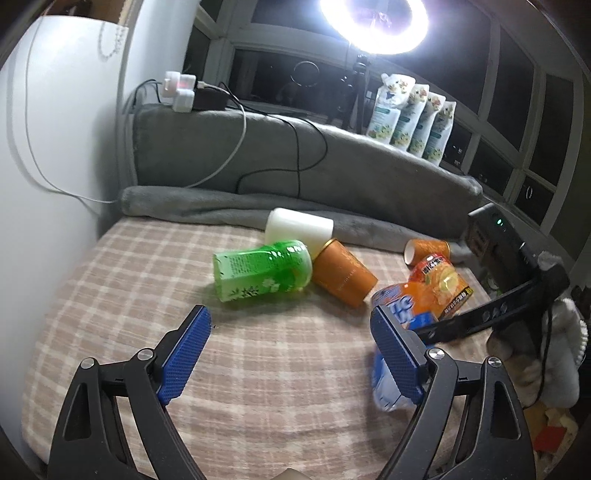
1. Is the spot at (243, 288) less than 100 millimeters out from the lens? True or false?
False
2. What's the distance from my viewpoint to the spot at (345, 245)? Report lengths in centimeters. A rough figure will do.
43 centimeters
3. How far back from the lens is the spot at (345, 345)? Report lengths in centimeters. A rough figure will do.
25 centimeters
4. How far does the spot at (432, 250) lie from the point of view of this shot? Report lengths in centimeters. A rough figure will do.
38 centimeters
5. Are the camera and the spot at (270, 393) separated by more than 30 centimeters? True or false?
False
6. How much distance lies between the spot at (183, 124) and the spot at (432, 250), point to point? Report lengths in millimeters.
516 millimeters
